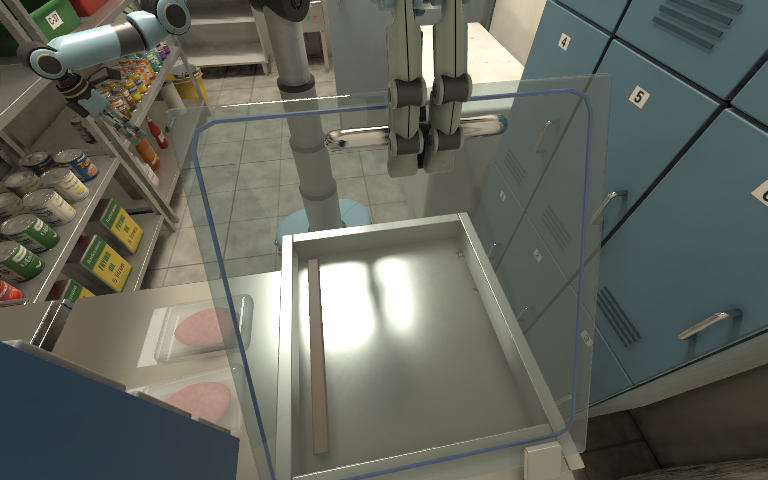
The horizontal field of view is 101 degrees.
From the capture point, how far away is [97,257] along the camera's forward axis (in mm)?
1391

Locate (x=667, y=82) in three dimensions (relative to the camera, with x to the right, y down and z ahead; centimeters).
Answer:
(53.9, -29.9, 60.7)

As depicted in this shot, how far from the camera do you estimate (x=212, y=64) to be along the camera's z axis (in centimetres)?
308.9

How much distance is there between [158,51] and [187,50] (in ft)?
4.683

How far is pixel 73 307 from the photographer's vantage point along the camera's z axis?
686mm

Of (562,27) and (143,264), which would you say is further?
(143,264)

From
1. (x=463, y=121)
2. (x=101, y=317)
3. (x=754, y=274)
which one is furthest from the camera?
(x=101, y=317)

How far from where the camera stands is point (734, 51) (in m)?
0.502

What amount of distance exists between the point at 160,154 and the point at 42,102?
59.1 centimetres

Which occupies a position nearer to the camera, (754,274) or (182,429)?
(182,429)

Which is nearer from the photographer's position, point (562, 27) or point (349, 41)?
point (562, 27)

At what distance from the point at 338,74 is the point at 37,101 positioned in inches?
64.16

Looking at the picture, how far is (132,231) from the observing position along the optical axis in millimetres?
1651

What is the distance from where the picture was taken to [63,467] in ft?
0.441

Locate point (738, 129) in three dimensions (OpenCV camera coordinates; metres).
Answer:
(0.566, -0.177, 0.510)

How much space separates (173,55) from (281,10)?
2010 mm

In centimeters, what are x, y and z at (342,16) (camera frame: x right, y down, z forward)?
(-24.9, -134.1, 191.4)

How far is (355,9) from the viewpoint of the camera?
1.899m

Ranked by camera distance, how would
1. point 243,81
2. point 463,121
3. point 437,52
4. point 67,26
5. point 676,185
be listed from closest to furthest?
point 437,52
point 463,121
point 676,185
point 67,26
point 243,81

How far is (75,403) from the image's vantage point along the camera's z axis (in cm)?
14.4

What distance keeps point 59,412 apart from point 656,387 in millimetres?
1171

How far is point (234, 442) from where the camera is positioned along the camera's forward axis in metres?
0.300

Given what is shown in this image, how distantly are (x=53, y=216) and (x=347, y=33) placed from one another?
1759 millimetres
